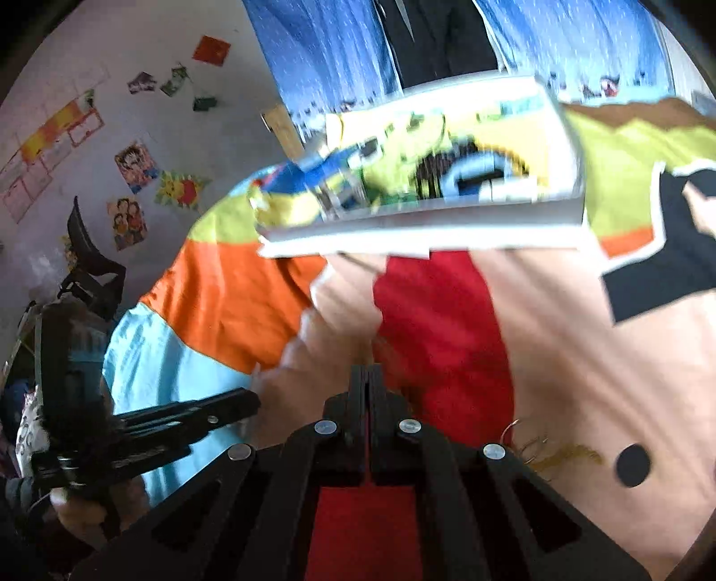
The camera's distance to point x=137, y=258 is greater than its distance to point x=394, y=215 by 129.3 cm.
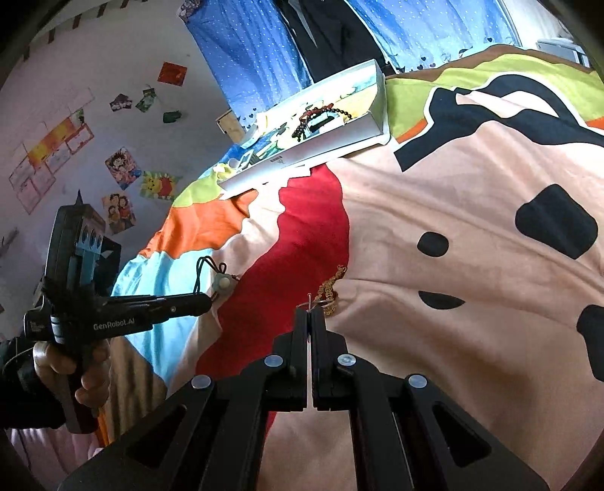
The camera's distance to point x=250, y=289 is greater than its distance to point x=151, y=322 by 9.5 cm.
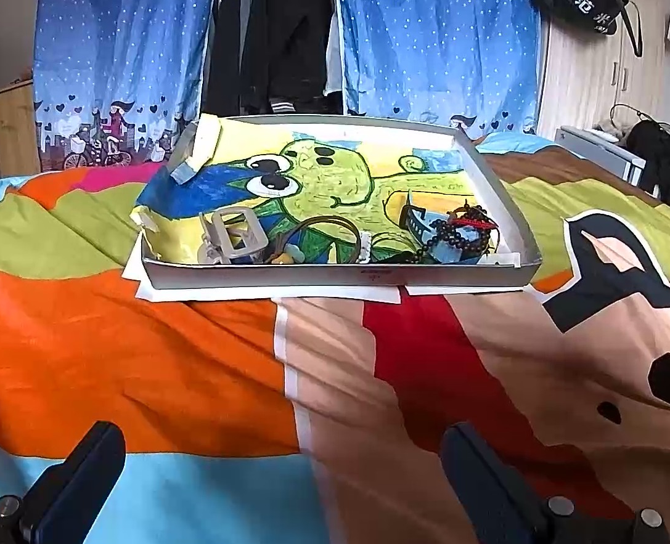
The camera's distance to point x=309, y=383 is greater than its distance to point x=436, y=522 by 8.9 cm.
